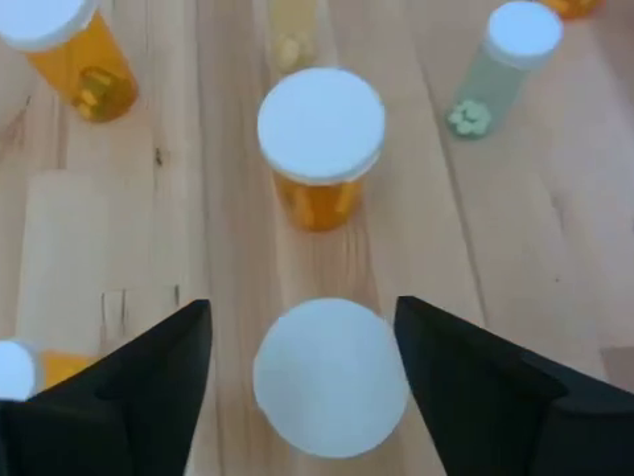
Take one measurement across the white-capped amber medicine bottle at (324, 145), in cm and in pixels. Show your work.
Actual size ≈ 4.3 cm
Endpoints: (272, 166), (384, 123)
Apparent size = √((384 - 272)² + (166 - 123)²) = 120 px
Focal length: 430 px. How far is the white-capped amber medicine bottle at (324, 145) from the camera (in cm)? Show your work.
Depth = focal length × actual size / apparent size = 430 × 4.3 / 120 = 15.4 cm
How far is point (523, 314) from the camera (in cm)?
19.0
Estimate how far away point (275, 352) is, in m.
0.13
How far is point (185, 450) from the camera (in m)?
0.09
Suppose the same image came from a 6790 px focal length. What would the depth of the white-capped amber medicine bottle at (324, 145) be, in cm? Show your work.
Depth = focal length × actual size / apparent size = 6790 × 4.3 / 120 = 243.3 cm
